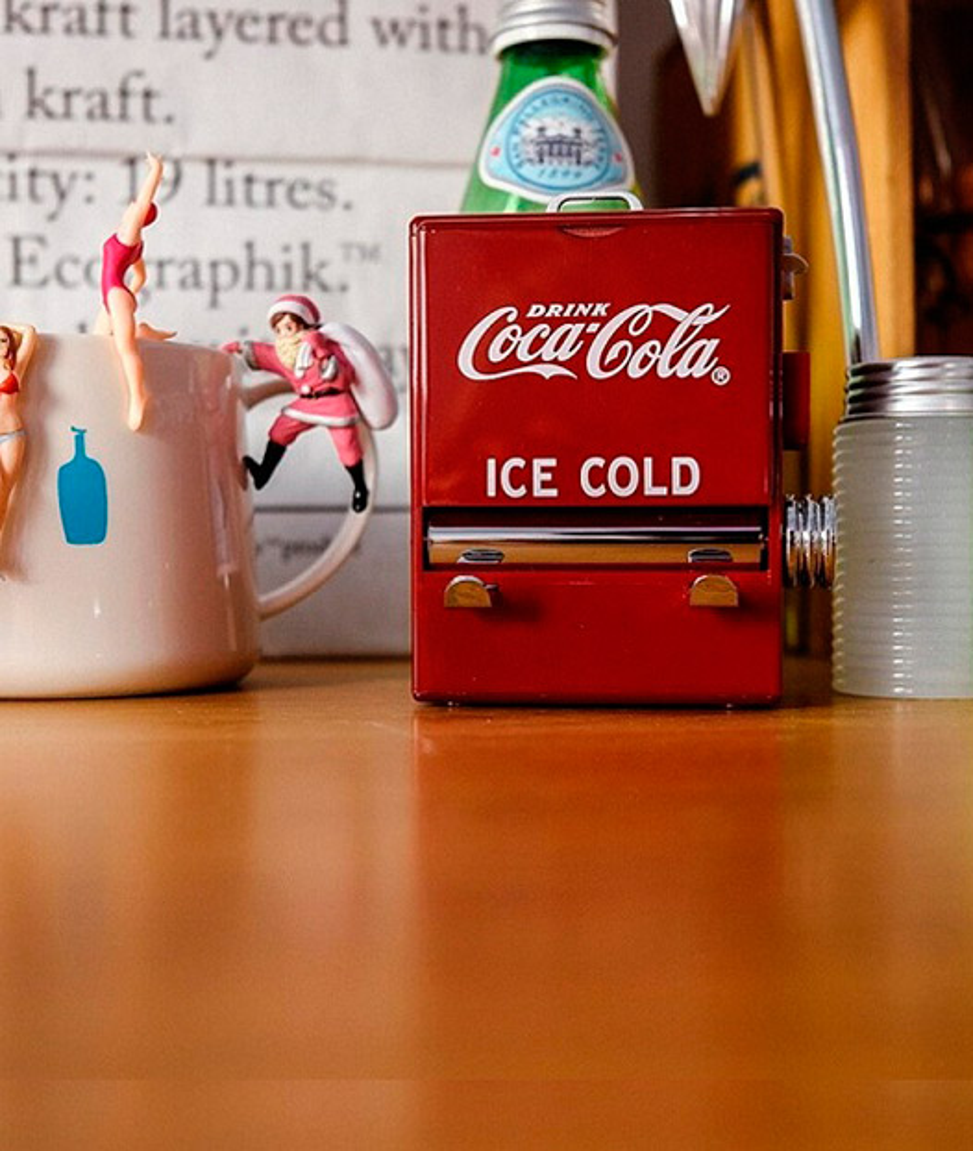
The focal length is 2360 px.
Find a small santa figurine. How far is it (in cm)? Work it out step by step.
Position in the image: (317, 385)
Edge pixels: (291, 295), (354, 509)
Size in pixels = √((354 − 291)² + (509 − 295)²) = 223 px
Physical size ≈ 5.3 cm
Depth = focal length × physical size ÷ size in pixels = 2360 × 5.3 ÷ 223 = 56.1 cm
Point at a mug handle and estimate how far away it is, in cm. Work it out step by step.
Position in the image: (337, 539)
Edge pixels: (285, 380), (315, 591)
Size in pixels = √((315 − 285)² + (591 − 380)²) = 213 px
Physical size ≈ 5.3 cm
Depth = focal length × physical size ÷ size in pixels = 2360 × 5.3 ÷ 213 = 58.7 cm
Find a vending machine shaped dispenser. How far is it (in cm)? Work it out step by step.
Position in the image: (602, 457)
Edge pixels: (602, 702), (605, 213)
Size in pixels = √((605 − 602)² + (702 − 213)²) = 489 px
Physical size ≈ 10.3 cm
Depth = focal length × physical size ÷ size in pixels = 2360 × 10.3 ÷ 489 = 49.7 cm
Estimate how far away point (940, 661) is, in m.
0.513
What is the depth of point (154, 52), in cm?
63.9
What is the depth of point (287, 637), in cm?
64.1
